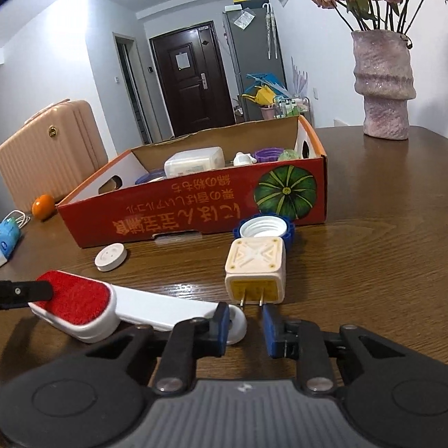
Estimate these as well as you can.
**Question:** Which is closer to the camera if you compare the pink-grey vase at column 384, row 82 and the red cardboard box at column 210, row 210?
**Answer:** the red cardboard box

**Question:** Grasp planning: width of the cream plug adapter at column 255, row 268?
**Answer:** 4.2cm

**Question:** Which of the blue-rimmed white cap at column 262, row 228 or the cream plug adapter at column 255, row 268 is the shorter distance from the camera?
**Answer:** the cream plug adapter

**Question:** depth of the pink suitcase at column 48, row 151
**Answer:** 44.3cm

